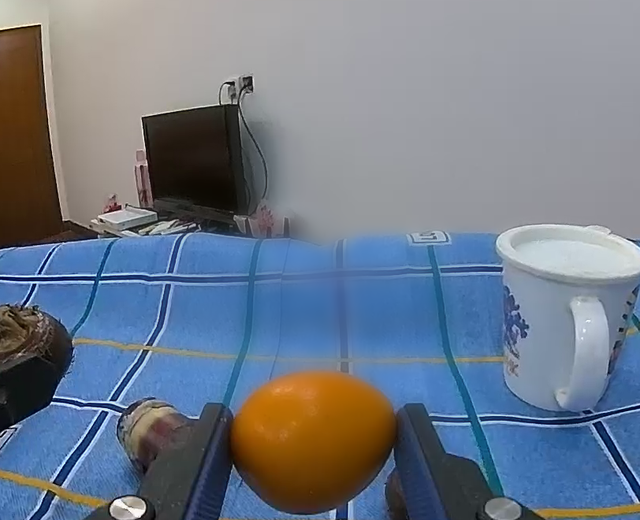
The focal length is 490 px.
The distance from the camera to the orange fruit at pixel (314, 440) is 10.1 cm.
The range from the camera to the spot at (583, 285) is 23.1 cm.
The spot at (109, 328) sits 38.6 cm from the camera.
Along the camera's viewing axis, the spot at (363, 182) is 157.0 cm out.
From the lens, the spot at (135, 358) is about 34.7 cm away.
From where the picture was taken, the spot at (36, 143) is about 379.8 cm away.
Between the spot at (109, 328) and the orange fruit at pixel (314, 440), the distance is 33.7 cm.
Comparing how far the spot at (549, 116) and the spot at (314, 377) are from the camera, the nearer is the spot at (314, 377).
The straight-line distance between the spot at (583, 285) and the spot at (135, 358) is 31.1 cm.
